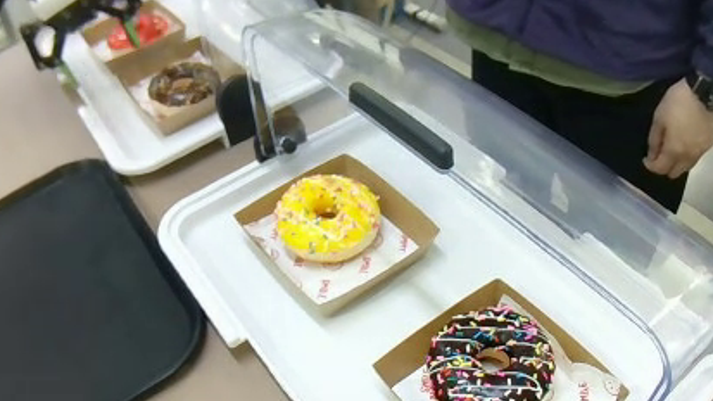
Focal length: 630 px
Looking at the yellow donut, how wide is it (centimetres)? Roughly is fine. Number only.
Answer: 9
